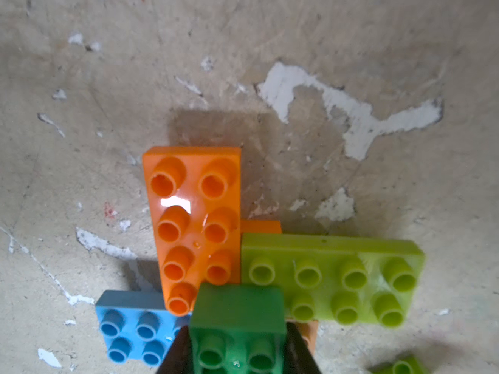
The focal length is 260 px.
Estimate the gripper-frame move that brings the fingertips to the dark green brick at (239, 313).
Right by 0.1cm / up by 1.5cm / back by 0.2cm

